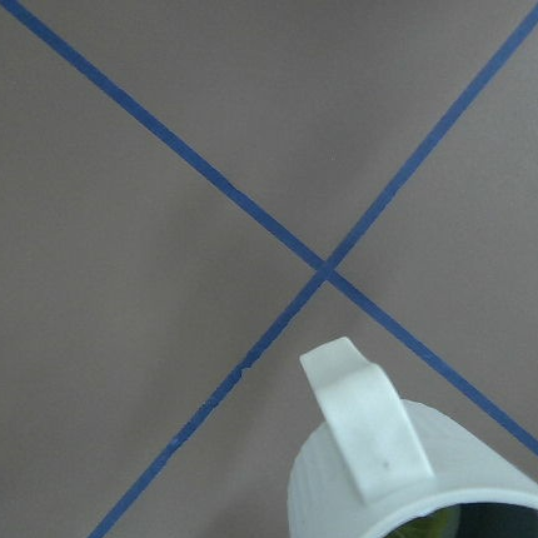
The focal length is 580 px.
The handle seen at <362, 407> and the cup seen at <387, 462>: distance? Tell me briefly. Approximately 1.5 cm.
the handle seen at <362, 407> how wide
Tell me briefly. 2.0 cm
